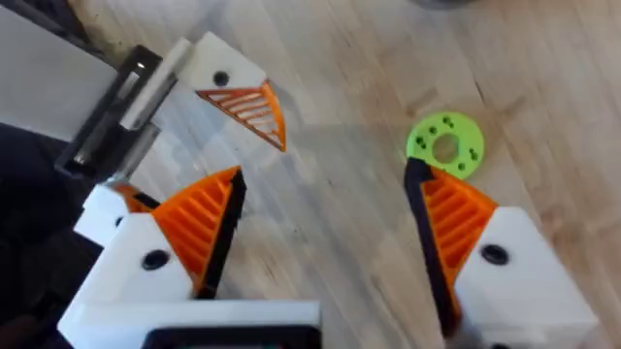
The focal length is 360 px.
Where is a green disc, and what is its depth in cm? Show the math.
Location: (444, 122)
Edges: (414, 126), (483, 155)
Apparent span = √((483 − 414)² + (155 − 126)²) = 75 px
Actual span ≈ 9.1 cm
Distance = focal length × actual span / apparent span = 360 × 9.1 / 75 = 43.7 cm
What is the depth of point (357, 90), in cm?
44.0
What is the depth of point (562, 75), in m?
0.442
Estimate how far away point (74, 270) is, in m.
1.149
